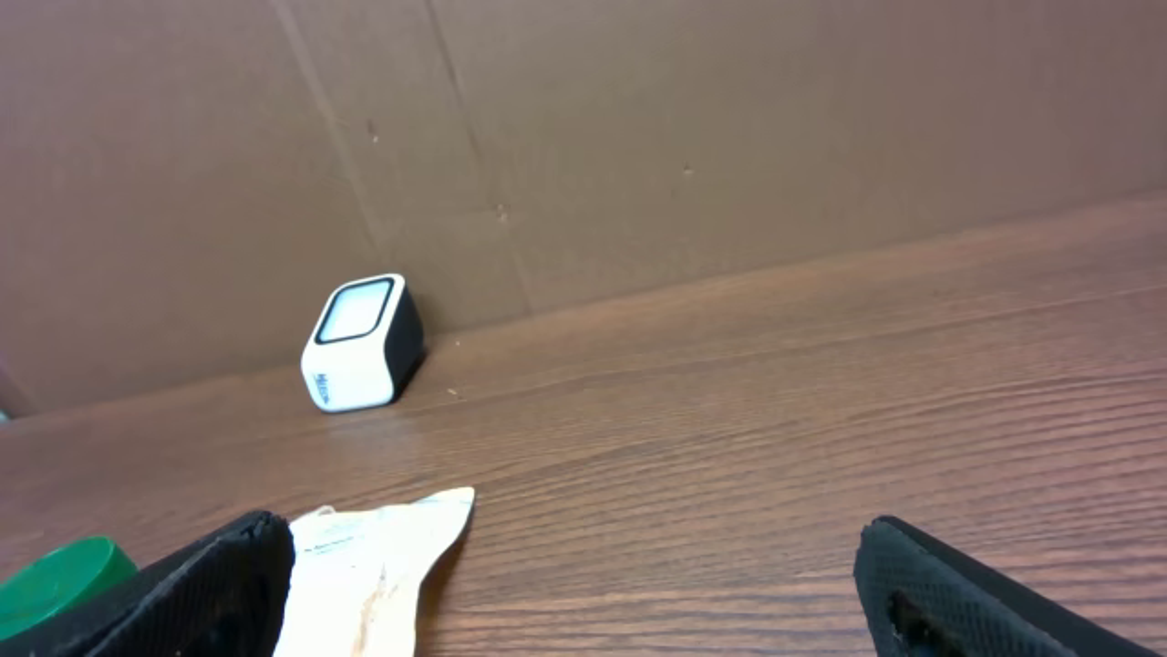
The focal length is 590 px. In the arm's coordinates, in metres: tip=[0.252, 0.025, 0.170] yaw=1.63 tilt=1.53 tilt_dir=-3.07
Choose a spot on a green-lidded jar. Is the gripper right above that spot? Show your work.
Green-lidded jar: at (86, 564)
Where the gripper would land: below the picture
Gap right in the picture ≈ -0.291 m
Gap up in the picture ≈ 0.142 m
Picture right, in the arm's axes = (cos(yaw), sin(yaw)) = (cos(1.63), sin(1.63)) = (-0.059, 0.998)
Picture up, in the arm's axes = (-sin(yaw), cos(yaw)) = (-0.998, -0.059)
Move = gap right · picture right + gap up · picture up = -0.291 · (-0.059, 0.998) + 0.142 · (-0.998, -0.059) = (-0.125, -0.299) m
Goal = tip + move = (0.252, 0.025) + (-0.125, -0.299) = (0.127, -0.274) m
Length of the move = √((-0.125)² + (-0.299)²) = 0.324 m
Lined up (within 0.02 m)? 0.324 ≥ 0.02, so no
